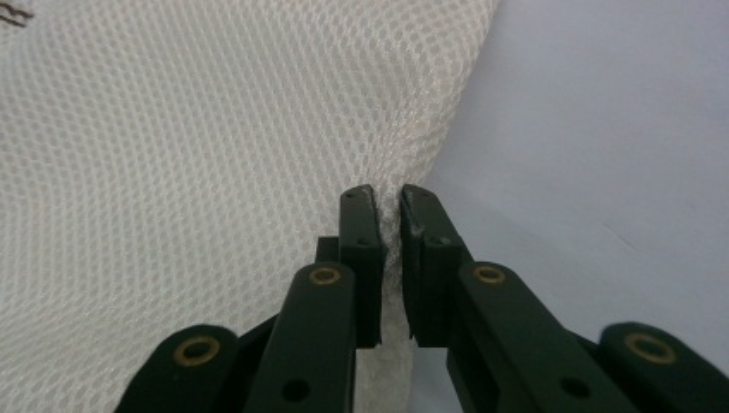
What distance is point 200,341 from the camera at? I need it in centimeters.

It's about 5.9 centimeters away.

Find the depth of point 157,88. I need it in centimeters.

Somewhere near 15.4 centimeters.

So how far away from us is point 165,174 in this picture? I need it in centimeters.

14.0 centimeters or so.

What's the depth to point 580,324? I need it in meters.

Depth: 0.106 meters.

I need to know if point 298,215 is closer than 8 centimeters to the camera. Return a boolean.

False

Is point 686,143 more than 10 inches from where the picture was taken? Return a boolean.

False

